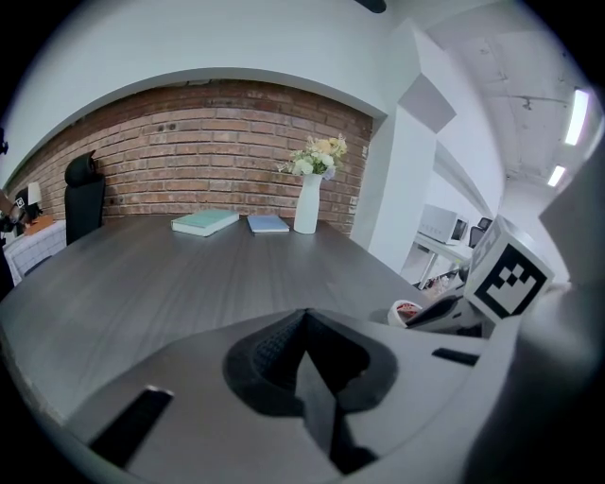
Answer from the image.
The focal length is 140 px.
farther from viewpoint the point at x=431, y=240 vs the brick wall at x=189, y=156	The point at x=431, y=240
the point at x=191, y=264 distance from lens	10.3 inches
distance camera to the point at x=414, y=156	23.1 inches
